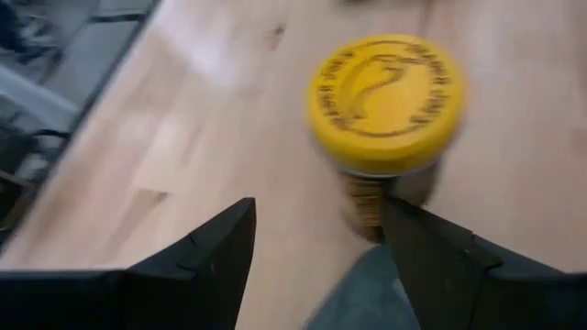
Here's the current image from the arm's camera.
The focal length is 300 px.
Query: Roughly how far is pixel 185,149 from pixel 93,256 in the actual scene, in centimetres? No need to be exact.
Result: 10 centimetres
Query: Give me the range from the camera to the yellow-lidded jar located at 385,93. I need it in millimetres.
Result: 85 millimetres
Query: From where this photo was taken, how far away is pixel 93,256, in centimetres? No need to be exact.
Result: 22 centimetres
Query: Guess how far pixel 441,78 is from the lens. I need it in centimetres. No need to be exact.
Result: 8 centimetres
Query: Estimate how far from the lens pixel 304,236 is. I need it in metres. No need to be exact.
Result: 0.18 metres
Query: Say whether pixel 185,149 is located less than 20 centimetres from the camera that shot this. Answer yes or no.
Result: no
